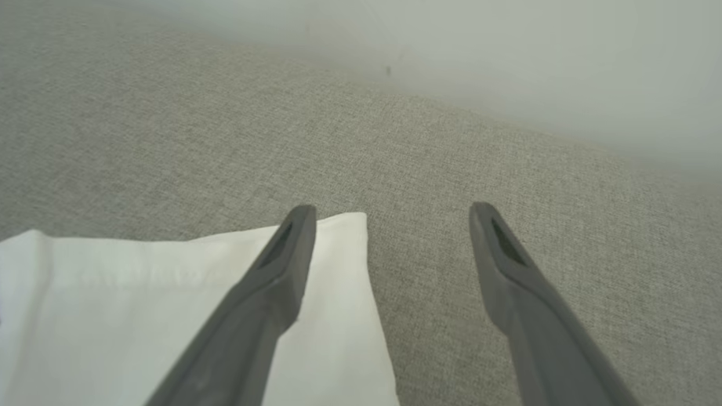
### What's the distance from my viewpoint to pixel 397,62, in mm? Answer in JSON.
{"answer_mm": 399}

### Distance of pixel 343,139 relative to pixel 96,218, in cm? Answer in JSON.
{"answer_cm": 10.6}

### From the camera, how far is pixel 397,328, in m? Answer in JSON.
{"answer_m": 0.131}

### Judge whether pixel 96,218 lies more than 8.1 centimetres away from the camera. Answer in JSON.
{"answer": true}

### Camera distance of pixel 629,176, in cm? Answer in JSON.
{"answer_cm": 17.8}

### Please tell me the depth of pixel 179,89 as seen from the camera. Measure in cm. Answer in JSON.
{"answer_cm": 21.4}

